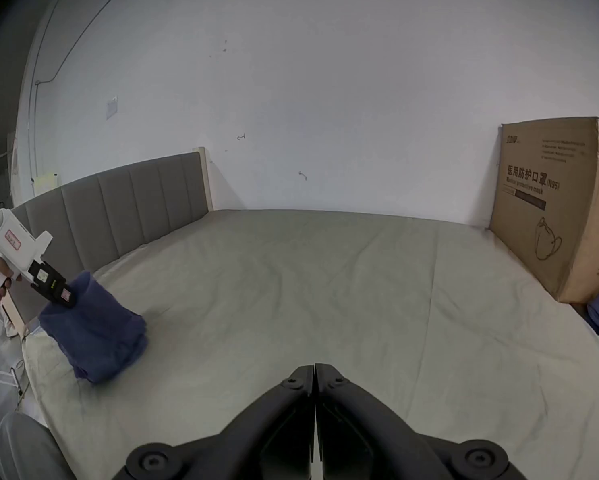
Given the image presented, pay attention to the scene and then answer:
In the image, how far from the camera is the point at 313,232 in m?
0.805

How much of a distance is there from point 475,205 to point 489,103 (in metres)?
0.491

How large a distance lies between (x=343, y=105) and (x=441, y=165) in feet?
1.660

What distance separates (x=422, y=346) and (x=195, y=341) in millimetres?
380

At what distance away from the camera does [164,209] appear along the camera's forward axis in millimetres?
983

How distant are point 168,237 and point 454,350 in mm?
1059

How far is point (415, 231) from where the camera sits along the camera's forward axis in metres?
0.774

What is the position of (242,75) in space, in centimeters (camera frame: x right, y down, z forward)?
(-31.1, -86.9, 100.0)

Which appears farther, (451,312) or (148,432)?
(451,312)

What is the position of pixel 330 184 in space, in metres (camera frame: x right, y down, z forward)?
(0.144, -0.268, 1.070)

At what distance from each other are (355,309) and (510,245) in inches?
29.37

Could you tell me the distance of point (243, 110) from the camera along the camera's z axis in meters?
1.074

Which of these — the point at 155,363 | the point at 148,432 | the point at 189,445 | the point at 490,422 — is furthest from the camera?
the point at 155,363

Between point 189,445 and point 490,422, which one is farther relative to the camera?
point 490,422

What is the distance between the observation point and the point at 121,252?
77.5 cm

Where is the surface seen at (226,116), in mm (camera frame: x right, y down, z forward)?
(-406, -680, 1114)

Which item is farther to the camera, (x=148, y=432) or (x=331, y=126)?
(x=331, y=126)

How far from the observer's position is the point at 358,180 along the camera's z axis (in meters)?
1.019

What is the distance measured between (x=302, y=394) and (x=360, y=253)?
1.882 feet

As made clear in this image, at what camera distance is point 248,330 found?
1.208 ft

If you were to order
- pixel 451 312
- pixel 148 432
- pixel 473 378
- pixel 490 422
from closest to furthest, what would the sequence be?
pixel 490 422
pixel 148 432
pixel 473 378
pixel 451 312

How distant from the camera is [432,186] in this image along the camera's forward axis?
904mm

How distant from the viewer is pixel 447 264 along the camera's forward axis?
0.536 m
